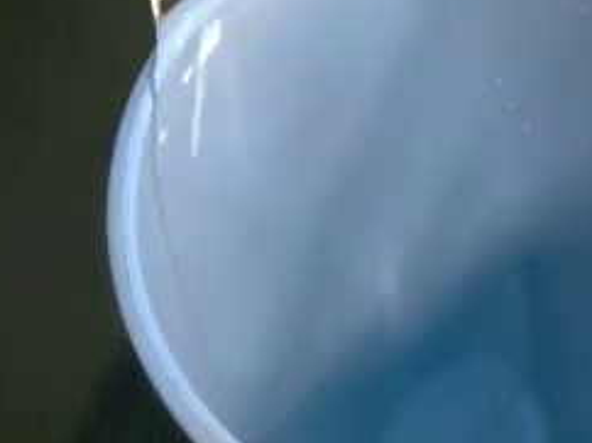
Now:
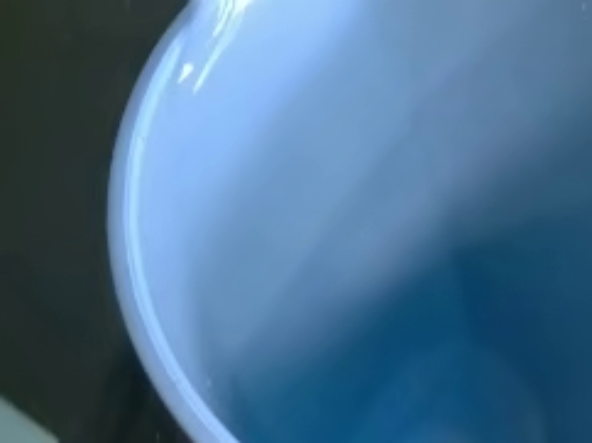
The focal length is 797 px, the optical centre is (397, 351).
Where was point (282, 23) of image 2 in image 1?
moved
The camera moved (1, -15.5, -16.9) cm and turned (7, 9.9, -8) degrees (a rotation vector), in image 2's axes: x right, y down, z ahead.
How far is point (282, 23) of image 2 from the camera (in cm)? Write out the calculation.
Match in image 1: it moved, so can't triangulate
Depth ≈ 9.5 cm
